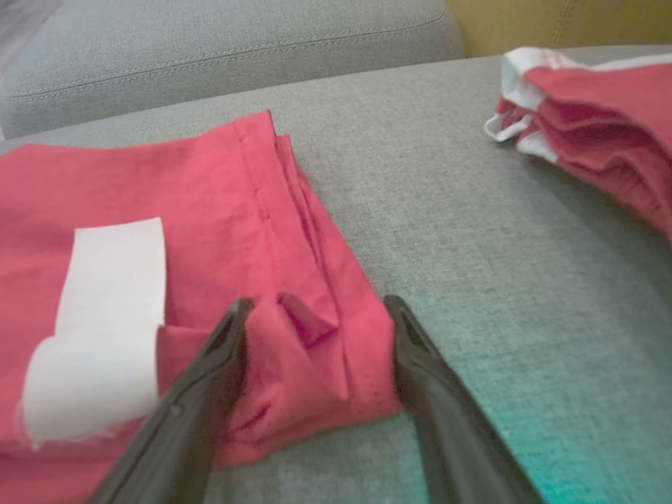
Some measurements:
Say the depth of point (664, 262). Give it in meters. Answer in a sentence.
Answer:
Point (664, 262) lies at roughly 0.110 meters from the camera.
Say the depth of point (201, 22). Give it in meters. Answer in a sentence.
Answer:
Point (201, 22) lies at roughly 0.367 meters from the camera.
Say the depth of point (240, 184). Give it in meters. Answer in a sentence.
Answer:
Point (240, 184) lies at roughly 0.123 meters from the camera.
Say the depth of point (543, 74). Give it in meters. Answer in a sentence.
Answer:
Point (543, 74) lies at roughly 0.114 meters from the camera.
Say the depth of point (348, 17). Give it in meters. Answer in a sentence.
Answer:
Point (348, 17) lies at roughly 0.373 meters from the camera.
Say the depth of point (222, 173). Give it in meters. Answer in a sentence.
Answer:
Point (222, 173) lies at roughly 0.127 meters from the camera.
